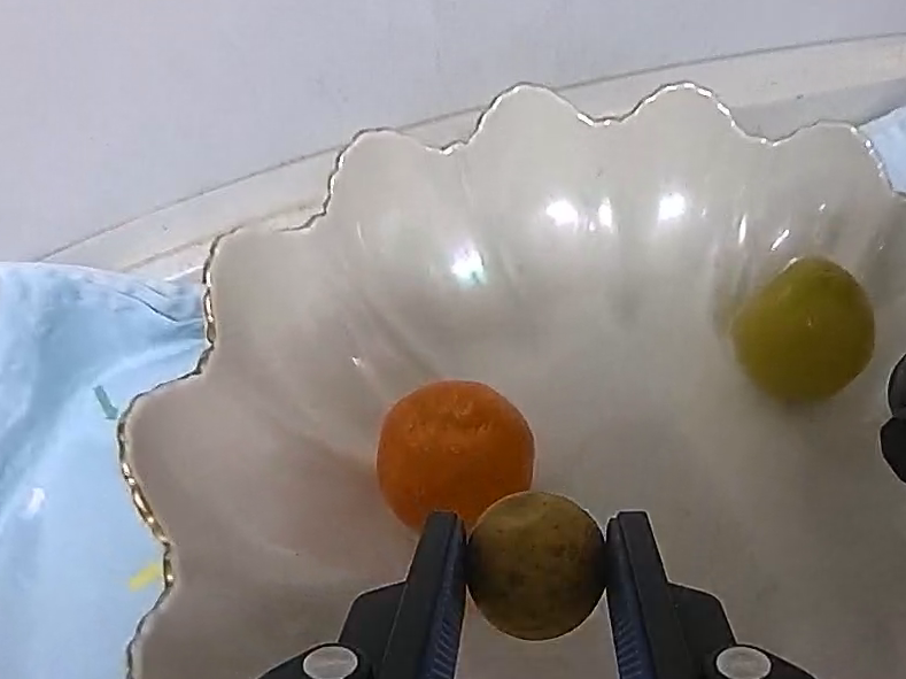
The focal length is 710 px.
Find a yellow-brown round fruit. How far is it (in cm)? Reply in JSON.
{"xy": [533, 548], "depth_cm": 11.4}
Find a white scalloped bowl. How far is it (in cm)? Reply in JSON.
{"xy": [572, 263], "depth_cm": 25.3}
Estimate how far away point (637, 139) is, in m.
0.253
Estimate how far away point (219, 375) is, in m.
0.176
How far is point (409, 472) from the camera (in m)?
0.183
